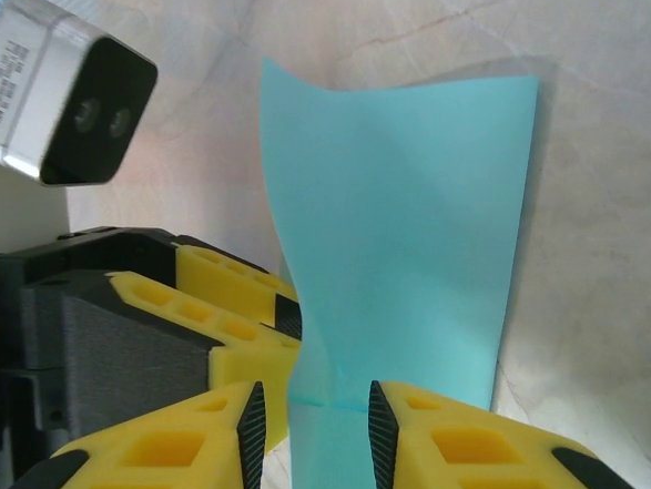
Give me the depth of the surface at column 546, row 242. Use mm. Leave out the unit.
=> 98
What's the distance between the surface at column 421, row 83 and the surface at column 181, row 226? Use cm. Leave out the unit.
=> 17.4
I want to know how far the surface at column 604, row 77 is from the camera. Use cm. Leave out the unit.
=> 8.7
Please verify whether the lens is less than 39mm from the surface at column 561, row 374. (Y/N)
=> N
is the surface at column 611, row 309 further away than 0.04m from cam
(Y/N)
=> Y
